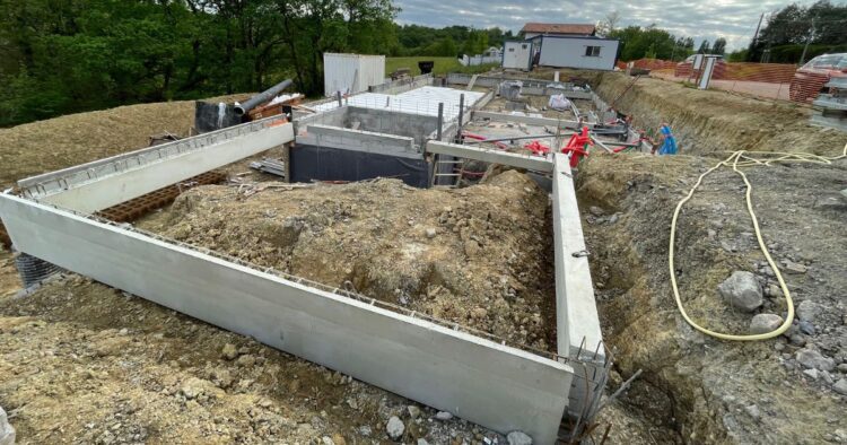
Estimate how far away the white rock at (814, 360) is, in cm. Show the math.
Edge pixels: (795, 356), (834, 362)
Physical size ≈ 33.9 cm
Apparent size = √((834 − 795)² + (362 − 356)²) = 39 px
Focal length ≈ 390 px
Distance from the camera = focal length × physical size ÷ apparent size = 390 × 33.9 ÷ 39 = 339.0 cm
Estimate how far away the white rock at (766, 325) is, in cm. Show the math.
Edge pixels: (749, 324), (783, 320)
Physical size ≈ 32.5 cm
Apparent size = √((783 − 749)² + (324 − 320)²) = 34 px
Distance from the camera = focal length × physical size ÷ apparent size = 390 × 32.5 ÷ 34 = 372.8 cm
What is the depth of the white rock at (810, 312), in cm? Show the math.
Edge pixels: (796, 310), (822, 310)
Physical size ≈ 24.9 cm
Apparent size = 822 − 796 = 26 px
Distance from the camera = focal length × physical size ÷ apparent size = 390 × 24.9 ÷ 26 = 373.5 cm
